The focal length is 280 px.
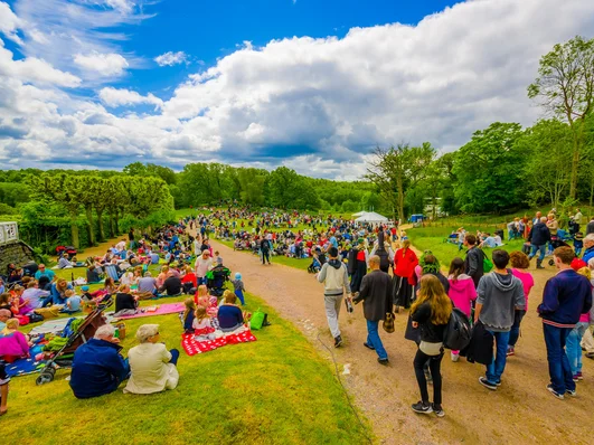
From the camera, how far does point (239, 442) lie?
3336 mm

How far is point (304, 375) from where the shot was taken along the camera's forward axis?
4771 millimetres

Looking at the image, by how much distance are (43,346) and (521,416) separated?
927 cm

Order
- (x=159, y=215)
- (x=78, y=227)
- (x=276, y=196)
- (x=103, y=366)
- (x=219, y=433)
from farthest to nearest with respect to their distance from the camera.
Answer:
(x=276, y=196) → (x=159, y=215) → (x=78, y=227) → (x=103, y=366) → (x=219, y=433)

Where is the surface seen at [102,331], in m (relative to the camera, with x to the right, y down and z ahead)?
(-2.82, 1.59, 4.23)

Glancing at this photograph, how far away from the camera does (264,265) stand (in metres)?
16.8

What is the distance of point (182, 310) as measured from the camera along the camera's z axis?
898cm

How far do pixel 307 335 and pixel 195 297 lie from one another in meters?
4.55

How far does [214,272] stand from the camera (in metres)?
10.4

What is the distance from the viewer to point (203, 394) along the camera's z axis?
419cm

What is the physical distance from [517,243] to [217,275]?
1561 centimetres

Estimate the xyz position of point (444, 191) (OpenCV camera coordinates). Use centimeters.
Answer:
(2447, -506, 4550)

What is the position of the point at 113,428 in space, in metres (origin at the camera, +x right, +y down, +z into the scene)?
(-2.22, 2.51, 3.52)

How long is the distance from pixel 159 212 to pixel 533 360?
34.4 metres

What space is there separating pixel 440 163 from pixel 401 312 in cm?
4437

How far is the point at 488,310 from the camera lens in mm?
4009

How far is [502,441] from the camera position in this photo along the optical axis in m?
3.33

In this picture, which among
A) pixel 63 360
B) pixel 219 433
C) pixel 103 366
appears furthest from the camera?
pixel 63 360

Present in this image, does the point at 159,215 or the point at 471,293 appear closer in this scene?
the point at 471,293

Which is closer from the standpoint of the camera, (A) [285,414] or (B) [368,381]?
(A) [285,414]

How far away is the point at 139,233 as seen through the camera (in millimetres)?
31018

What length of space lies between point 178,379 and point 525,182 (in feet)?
135

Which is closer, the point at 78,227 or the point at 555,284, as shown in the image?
the point at 555,284
